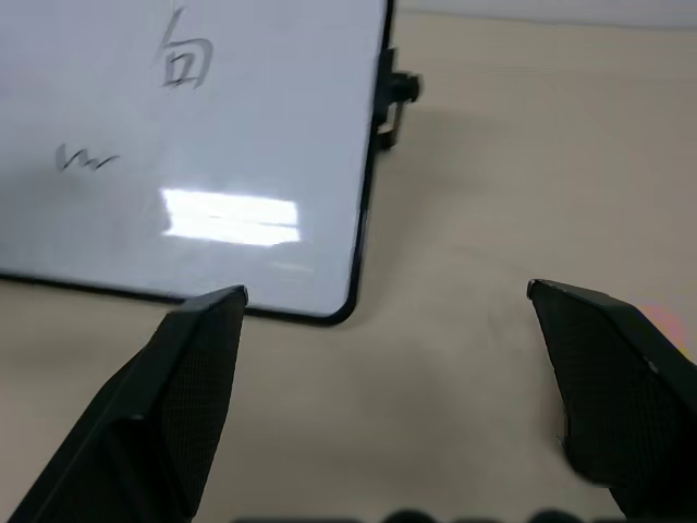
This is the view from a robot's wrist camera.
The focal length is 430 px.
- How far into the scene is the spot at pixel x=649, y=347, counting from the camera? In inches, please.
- 2.6 in
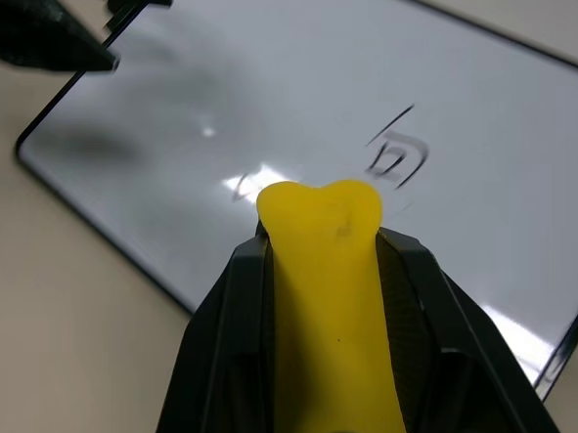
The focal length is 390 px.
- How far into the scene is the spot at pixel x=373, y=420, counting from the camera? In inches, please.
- 3.2 in
